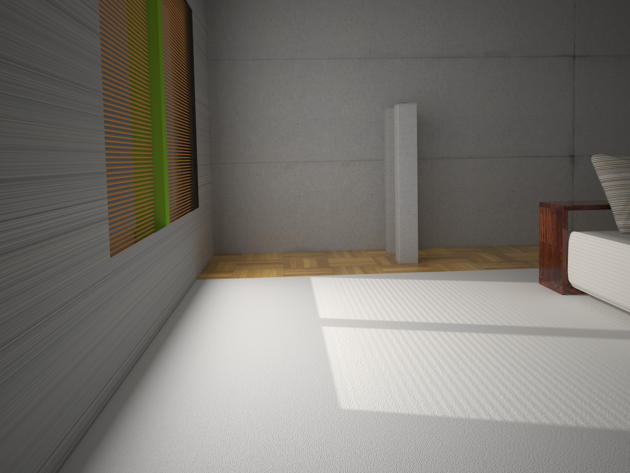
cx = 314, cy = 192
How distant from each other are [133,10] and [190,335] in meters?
2.26

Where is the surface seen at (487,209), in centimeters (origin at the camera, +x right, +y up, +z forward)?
(213, -20, 672)

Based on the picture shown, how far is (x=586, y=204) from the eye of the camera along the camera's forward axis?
171 inches

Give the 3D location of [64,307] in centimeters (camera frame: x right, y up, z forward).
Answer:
(-96, -44, 210)

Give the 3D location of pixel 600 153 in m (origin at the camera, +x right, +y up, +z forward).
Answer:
(3.55, 0.50, 6.76)

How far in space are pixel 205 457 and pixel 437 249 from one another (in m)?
4.91

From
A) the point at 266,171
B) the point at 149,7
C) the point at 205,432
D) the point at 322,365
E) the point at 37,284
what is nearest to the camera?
the point at 37,284

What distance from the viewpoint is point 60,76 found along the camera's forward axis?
82.9 inches

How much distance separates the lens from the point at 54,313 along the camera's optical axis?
200cm

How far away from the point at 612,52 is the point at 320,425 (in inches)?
248

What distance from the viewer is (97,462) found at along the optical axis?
2061 mm

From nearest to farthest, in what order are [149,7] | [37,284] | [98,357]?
[37,284]
[98,357]
[149,7]

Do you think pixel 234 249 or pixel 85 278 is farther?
pixel 234 249

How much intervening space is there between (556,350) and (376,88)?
4.08m

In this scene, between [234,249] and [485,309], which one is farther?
[234,249]

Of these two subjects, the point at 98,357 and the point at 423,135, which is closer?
the point at 98,357

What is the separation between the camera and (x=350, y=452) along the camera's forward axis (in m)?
2.10

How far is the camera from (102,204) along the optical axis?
8.38 ft

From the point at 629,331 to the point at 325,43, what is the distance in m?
4.44

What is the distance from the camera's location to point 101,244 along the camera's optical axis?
2.53 m

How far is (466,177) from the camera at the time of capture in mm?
6678

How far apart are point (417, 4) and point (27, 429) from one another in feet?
19.7

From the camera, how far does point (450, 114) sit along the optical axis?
21.7ft
